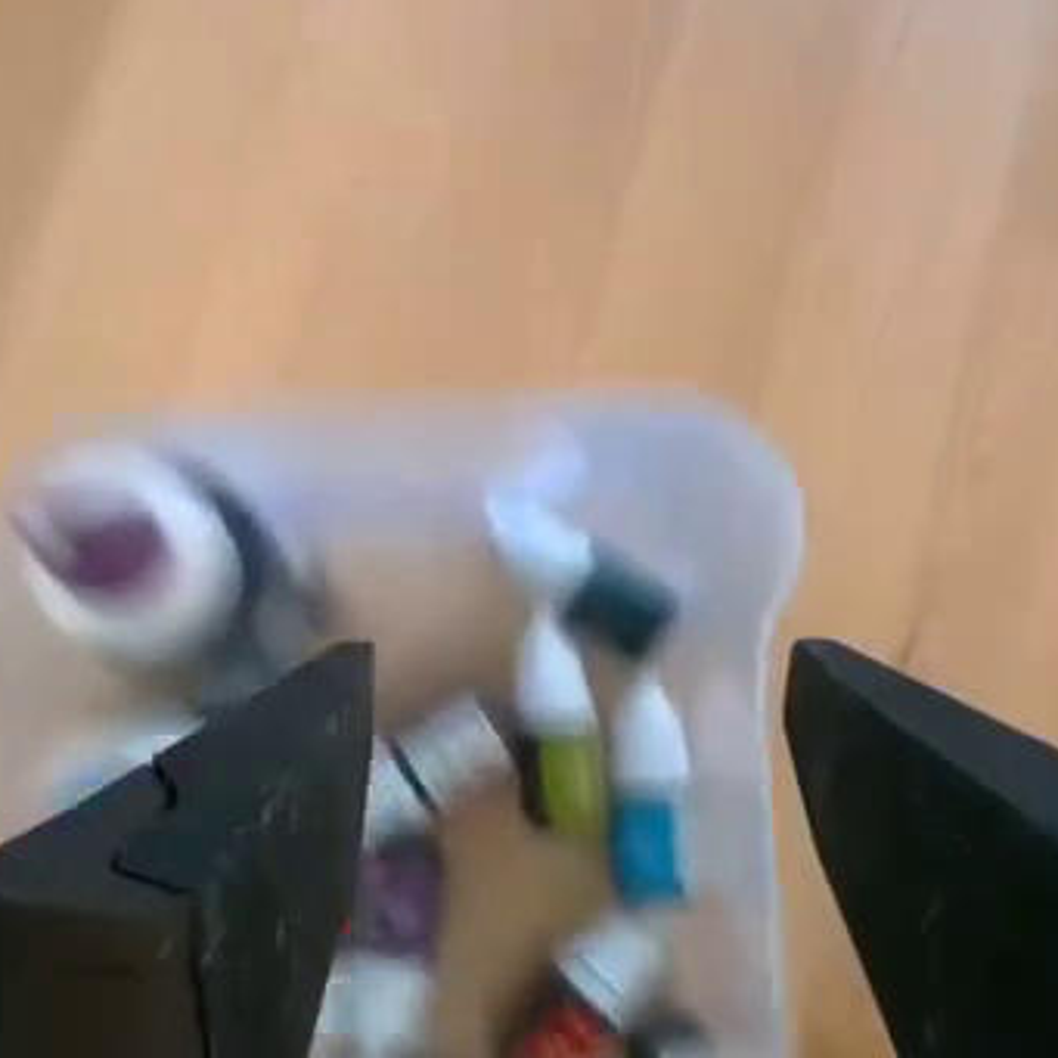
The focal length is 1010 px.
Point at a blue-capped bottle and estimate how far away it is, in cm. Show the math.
Location: (653, 752)
Edge pixels: (647, 904), (653, 675)
Size in the image = sqrt((653 - 647)^2 + (904 - 675)^2) = 229 px
Real size: about 5.1 cm
Depth = focal length * real size / size in the image = 1010 * 5.1 / 229 = 22.5 cm
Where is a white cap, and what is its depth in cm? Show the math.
Location: (550, 696)
Edge pixels: (555, 622), (555, 733)
Size in the image = 733 - 622 = 111 px
Real size: about 2.5 cm
Depth = focal length * real size / size in the image = 1010 * 2.5 / 111 = 22.7 cm
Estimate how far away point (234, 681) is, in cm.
23.7
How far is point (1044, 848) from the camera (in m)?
0.064
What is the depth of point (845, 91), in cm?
25.9
